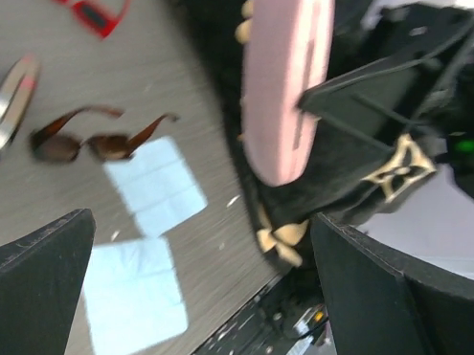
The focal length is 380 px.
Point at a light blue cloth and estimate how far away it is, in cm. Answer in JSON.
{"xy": [156, 185], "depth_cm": 58.2}
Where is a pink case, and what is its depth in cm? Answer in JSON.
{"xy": [286, 54], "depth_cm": 22.1}
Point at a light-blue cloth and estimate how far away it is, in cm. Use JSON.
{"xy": [135, 307], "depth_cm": 48.8}
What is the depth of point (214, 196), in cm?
64.6
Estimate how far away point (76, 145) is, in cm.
52.0
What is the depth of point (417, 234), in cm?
82.0
